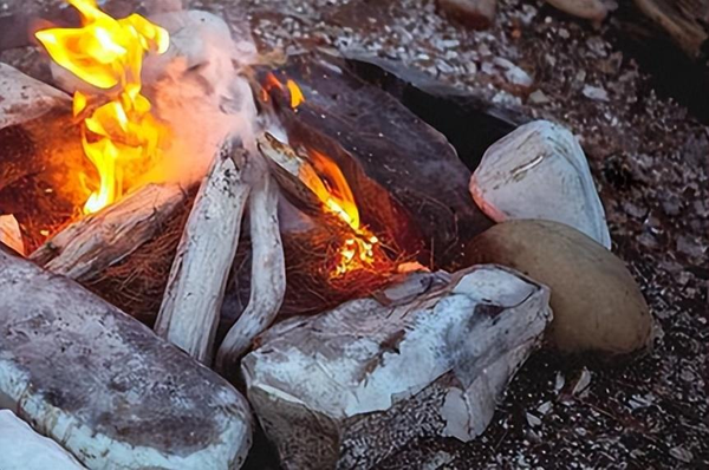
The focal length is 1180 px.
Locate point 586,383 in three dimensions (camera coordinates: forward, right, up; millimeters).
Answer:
(2582, 510, -325)

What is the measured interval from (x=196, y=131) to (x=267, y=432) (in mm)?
880

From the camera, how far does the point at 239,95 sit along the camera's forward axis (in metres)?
2.82

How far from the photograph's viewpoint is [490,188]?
9.05ft

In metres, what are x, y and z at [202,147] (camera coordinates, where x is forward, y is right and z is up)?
(2.79, -0.36, 0.21)

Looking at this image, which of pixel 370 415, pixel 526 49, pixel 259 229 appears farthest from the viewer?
pixel 526 49

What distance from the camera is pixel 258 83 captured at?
112 inches

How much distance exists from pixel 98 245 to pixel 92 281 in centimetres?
8

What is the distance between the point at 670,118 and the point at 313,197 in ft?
4.38

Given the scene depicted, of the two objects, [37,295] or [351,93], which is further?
[351,93]

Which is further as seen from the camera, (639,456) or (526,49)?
(526,49)

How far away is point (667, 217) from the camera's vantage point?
10.3 feet

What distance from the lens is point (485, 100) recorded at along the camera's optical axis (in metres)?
3.22

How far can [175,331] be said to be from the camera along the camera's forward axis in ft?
7.76

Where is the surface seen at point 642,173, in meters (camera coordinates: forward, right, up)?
(3.30, 0.81, 0.17)

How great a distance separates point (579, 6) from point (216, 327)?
1.86m

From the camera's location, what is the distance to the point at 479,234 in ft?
8.87

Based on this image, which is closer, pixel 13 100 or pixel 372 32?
pixel 13 100

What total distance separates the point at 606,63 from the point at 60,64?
5.61 ft

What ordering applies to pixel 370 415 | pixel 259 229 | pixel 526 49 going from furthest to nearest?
pixel 526 49
pixel 259 229
pixel 370 415

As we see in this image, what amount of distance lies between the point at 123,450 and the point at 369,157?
99cm

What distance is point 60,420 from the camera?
205 cm

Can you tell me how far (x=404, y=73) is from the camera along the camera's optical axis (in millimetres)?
3324
